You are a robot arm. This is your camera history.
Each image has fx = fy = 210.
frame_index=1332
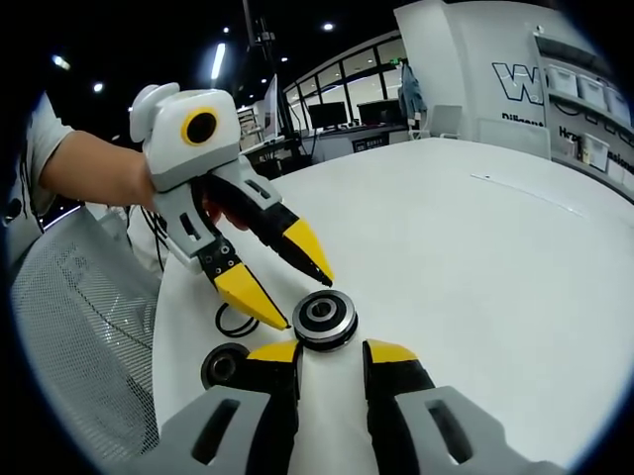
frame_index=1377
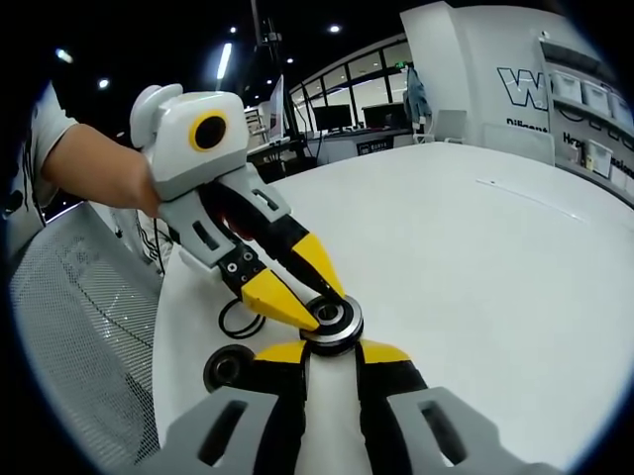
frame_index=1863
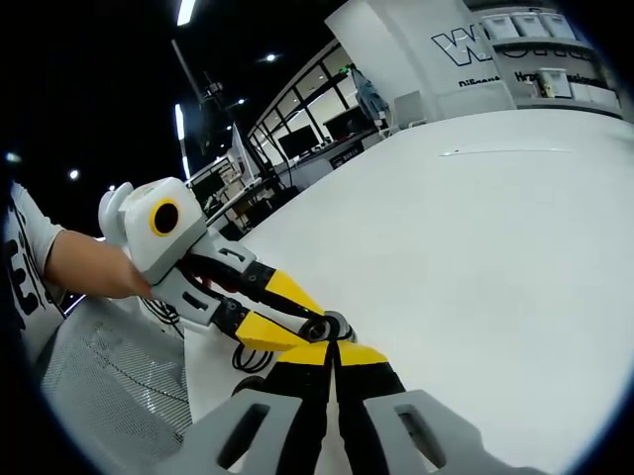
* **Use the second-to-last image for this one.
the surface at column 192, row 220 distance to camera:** 11.4 cm
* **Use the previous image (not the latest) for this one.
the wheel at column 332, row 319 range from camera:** 12.4 cm
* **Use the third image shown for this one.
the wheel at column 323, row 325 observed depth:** 14.2 cm
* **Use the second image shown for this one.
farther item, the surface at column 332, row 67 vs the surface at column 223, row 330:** the surface at column 332, row 67
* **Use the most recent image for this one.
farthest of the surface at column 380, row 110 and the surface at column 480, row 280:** the surface at column 380, row 110
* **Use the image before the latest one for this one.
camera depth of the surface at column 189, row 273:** 24.3 cm
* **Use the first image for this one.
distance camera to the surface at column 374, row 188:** 35.7 cm
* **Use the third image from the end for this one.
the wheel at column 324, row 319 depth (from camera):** 12.3 cm
